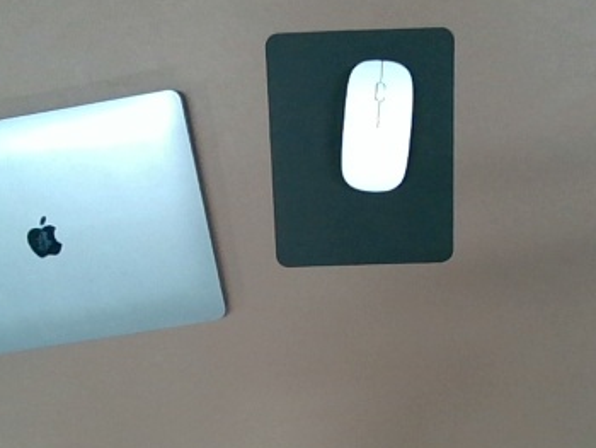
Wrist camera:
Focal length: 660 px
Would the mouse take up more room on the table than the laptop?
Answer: no
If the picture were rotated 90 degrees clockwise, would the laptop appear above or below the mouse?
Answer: above
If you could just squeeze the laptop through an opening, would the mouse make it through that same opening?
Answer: yes
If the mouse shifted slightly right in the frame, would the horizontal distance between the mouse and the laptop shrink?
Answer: no
